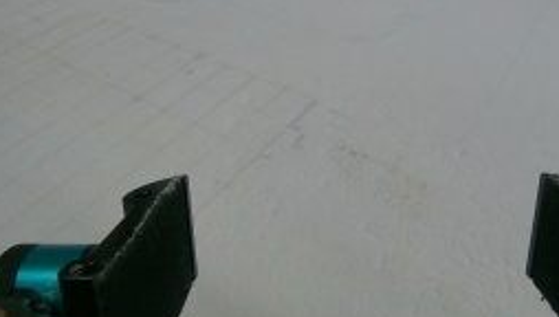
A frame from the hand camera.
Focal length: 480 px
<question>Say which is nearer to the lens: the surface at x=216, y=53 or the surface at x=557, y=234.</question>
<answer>surface at x=557, y=234</answer>
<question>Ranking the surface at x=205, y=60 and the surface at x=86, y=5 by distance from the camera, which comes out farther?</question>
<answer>surface at x=86, y=5</answer>
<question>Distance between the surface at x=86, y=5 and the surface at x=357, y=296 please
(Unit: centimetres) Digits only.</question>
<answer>27.6</answer>
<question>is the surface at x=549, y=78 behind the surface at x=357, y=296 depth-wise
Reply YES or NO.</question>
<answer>YES</answer>
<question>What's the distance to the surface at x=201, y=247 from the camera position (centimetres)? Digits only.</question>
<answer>18.0</answer>
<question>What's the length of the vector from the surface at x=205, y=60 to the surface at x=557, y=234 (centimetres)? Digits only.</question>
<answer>22.3</answer>
